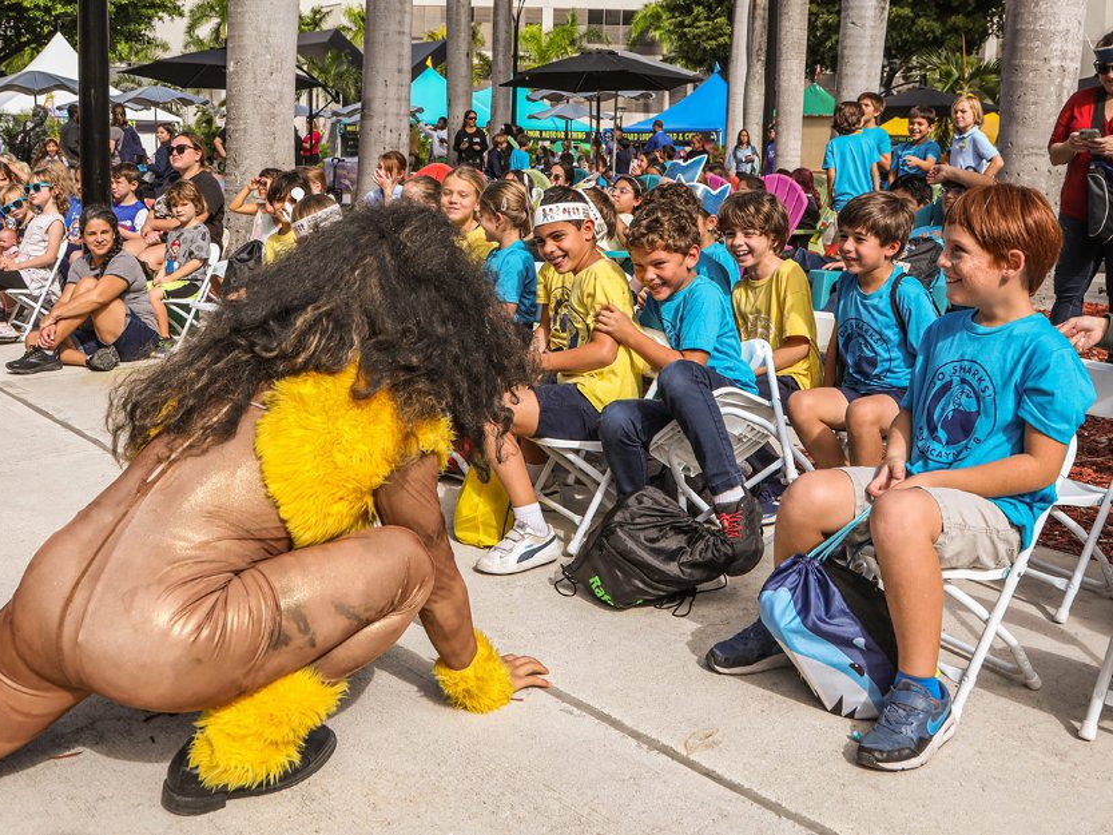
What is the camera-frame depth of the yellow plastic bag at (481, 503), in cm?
472.7
